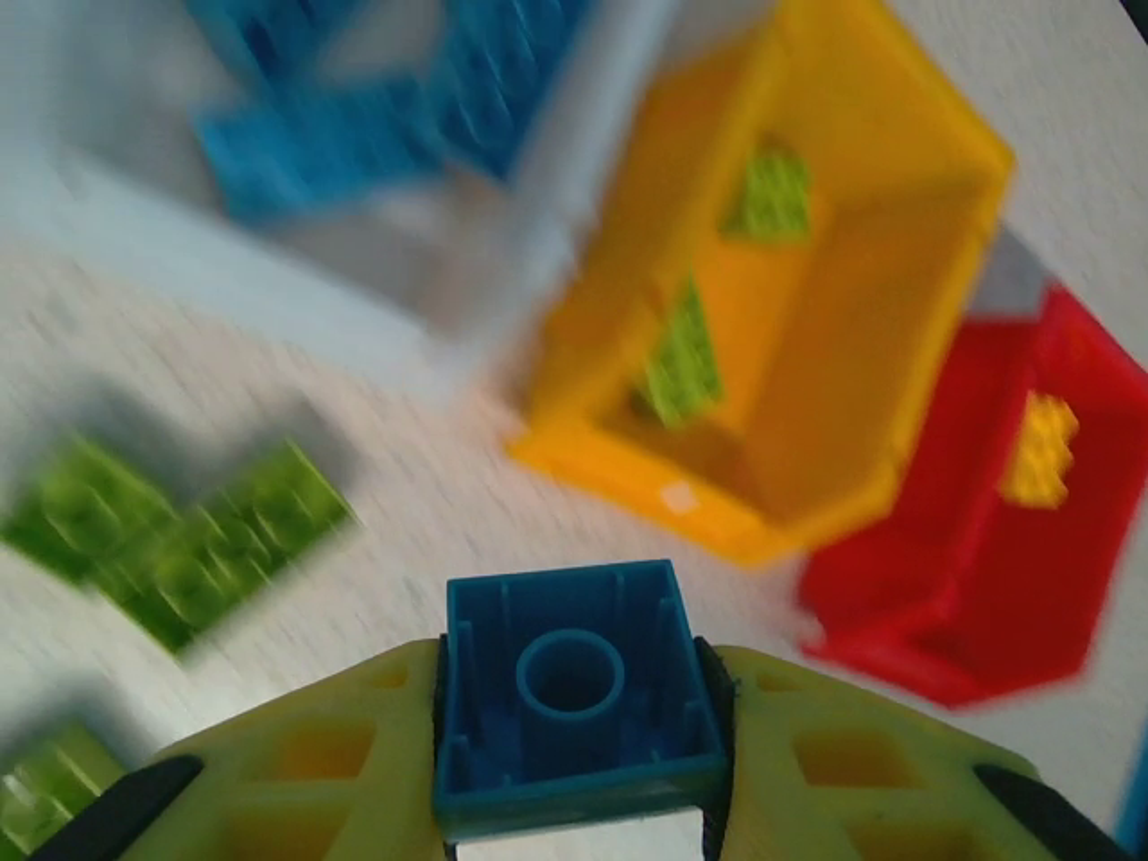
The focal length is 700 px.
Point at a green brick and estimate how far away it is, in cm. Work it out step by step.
Location: (85, 510)
Opposite edges: (50, 569), (128, 468)
Span in pixels = sqrt((128 - 50)^2 + (569 - 468)^2) = 128 px
Real span: about 3.2 cm
Depth = focal length * real span / span in pixels = 700 * 3.2 / 128 = 17.5 cm
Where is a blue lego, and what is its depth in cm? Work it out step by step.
Location: (524, 757)
Opposite edges: (443, 712), (700, 675)
Span in pixels = sqrt((700 - 443)^2 + (712 - 675)^2) = 260 px
Real span: about 3.0 cm
Depth = focal length * real span / span in pixels = 700 * 3.0 / 260 = 8.1 cm
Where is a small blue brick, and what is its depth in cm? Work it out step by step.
Location: (495, 70)
Opposite edges: (444, 40), (551, 92)
Span in pixels = sqrt((551 - 444)^2 + (92 - 40)^2) = 119 px
Real span: about 3.2 cm
Depth = focal length * real span / span in pixels = 700 * 3.2 / 119 = 18.8 cm
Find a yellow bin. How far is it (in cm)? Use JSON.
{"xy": [831, 323], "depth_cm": 28.5}
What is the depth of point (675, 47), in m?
0.27
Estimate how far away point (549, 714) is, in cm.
8.3
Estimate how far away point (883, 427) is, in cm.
24.4
